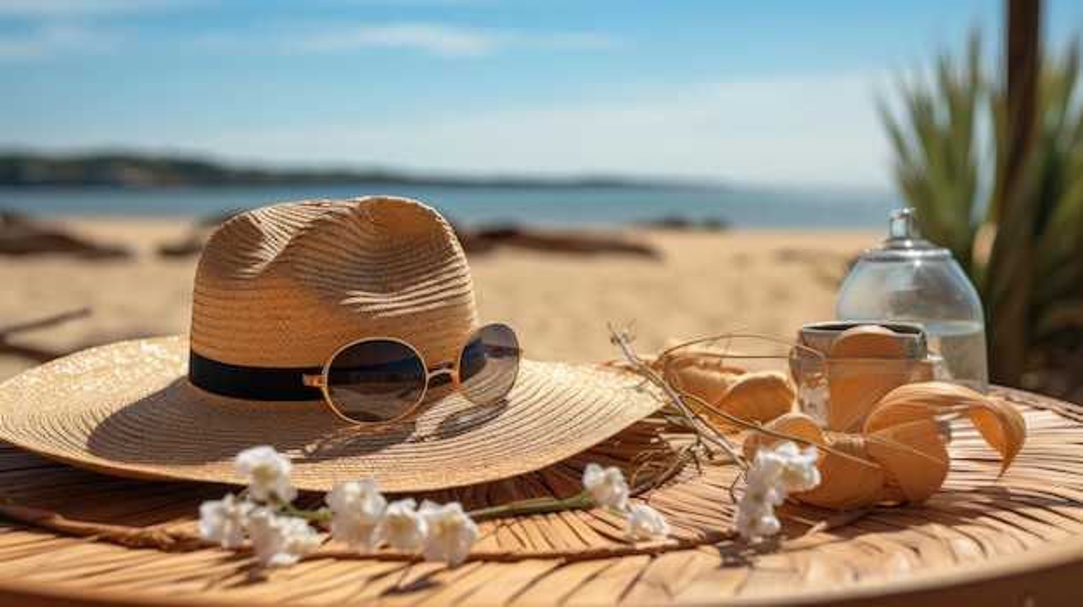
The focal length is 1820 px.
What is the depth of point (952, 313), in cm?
130.2
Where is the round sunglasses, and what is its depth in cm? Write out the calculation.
Location: (409, 376)
Edge pixels: (305, 384), (518, 358)
Apparent span = sqrt((518 - 305)^2 + (384 - 358)^2) = 215 px
Real span ≈ 13.1 cm
Distance = focal length * real span / apparent span = 1820 * 13.1 / 215 = 110.9 cm
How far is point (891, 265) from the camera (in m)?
1.31
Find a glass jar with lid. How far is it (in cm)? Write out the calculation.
Location: (921, 298)
Edge pixels: (872, 248), (988, 383)
Apparent span = sqrt((988 - 872)^2 + (383 - 248)^2) = 178 px
Real span ≈ 12.8 cm
Distance = focal length * real span / apparent span = 1820 * 12.8 / 178 = 130.9 cm
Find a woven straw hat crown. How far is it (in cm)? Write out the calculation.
Location: (329, 284)
Edge pixels: (194, 298), (467, 270)
Apparent span = sqrt((467 - 194)^2 + (298 - 270)^2) = 274 px
Real span ≈ 17.4 cm
Distance = focal length * real span / apparent span = 1820 * 17.4 / 274 = 115.6 cm
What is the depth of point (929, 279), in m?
1.30
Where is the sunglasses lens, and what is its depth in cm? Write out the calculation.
Location: (376, 381)
Edge pixels: (327, 388), (424, 372)
Apparent span = sqrt((424 - 327)^2 + (388 - 372)^2) = 98 px
Real span ≈ 6.0 cm
Distance = focal length * real span / apparent span = 1820 * 6.0 / 98 = 111.4 cm
